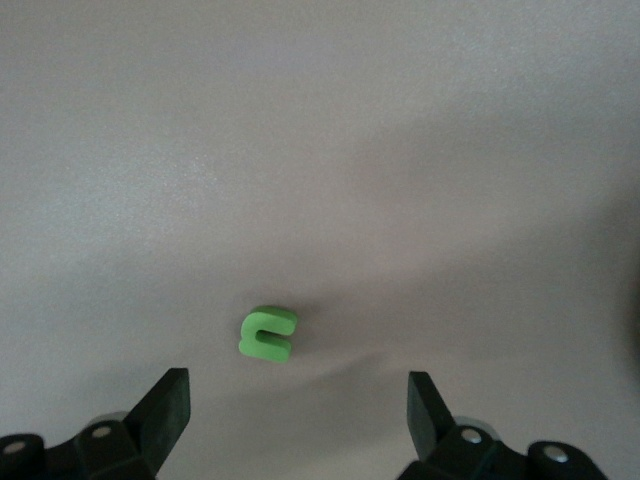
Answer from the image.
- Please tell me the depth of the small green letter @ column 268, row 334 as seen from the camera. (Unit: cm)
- about 18.5 centimeters
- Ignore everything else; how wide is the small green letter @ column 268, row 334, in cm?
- about 2.3 centimeters
